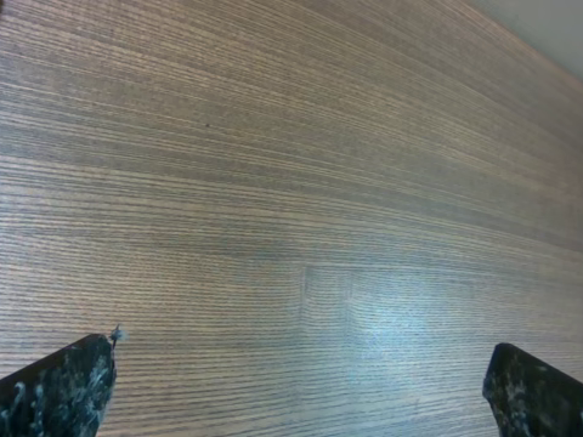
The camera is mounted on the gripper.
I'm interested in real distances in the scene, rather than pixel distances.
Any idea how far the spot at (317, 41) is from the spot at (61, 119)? about 17.7cm
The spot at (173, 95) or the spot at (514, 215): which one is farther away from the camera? the spot at (514, 215)
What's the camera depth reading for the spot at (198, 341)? about 21.3cm
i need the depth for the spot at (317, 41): about 28.3cm
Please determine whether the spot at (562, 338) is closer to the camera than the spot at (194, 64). no
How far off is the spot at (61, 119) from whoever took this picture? about 19.6cm
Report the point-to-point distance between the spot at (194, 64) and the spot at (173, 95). about 2.5cm
